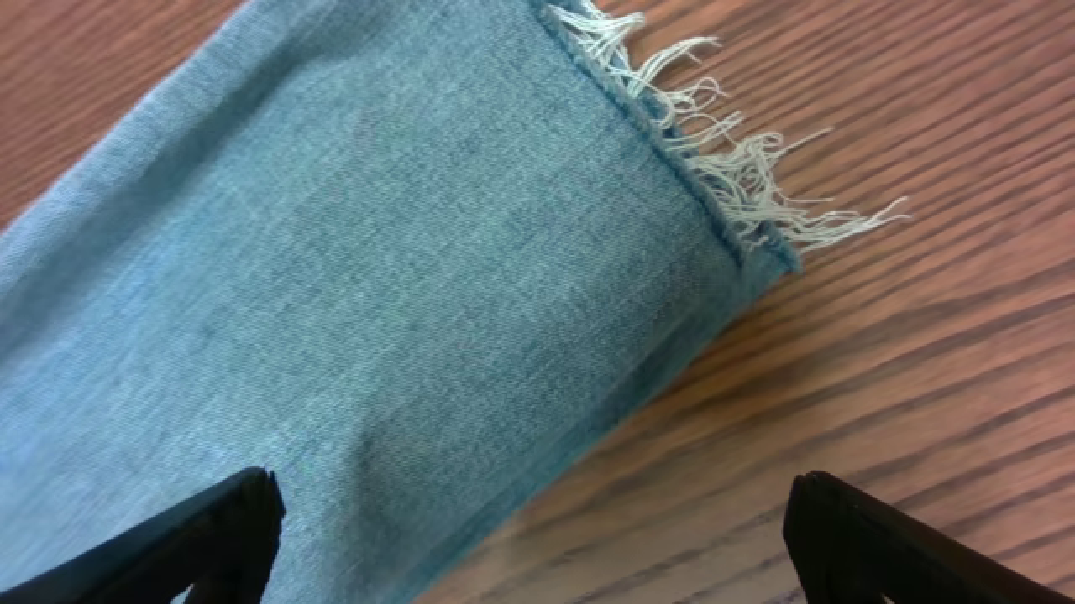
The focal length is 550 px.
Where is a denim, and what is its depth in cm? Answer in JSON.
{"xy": [378, 262], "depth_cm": 14.2}
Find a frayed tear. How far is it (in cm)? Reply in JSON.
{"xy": [733, 173], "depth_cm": 13.6}
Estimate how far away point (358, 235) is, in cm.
14.3
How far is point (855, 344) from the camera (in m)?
0.132
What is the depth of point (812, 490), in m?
0.087
